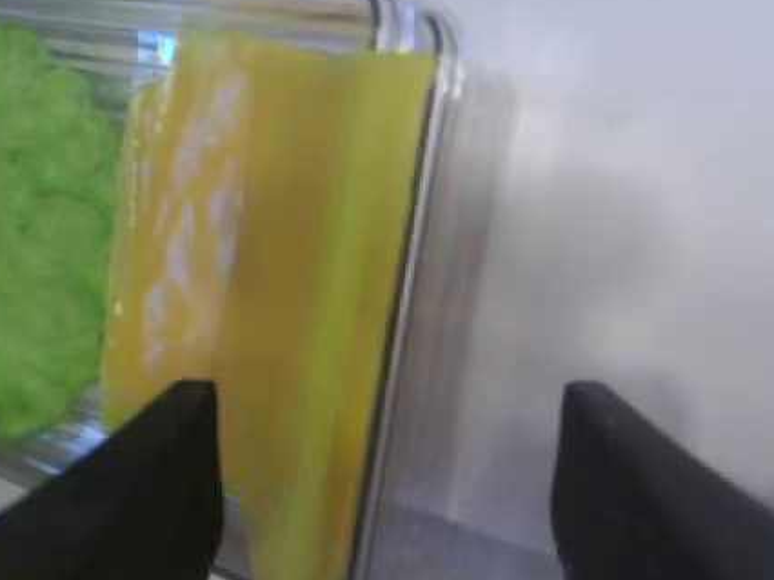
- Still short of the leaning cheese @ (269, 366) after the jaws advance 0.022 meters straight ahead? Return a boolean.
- true
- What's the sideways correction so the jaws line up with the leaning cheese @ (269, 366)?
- 0.022 meters to the left
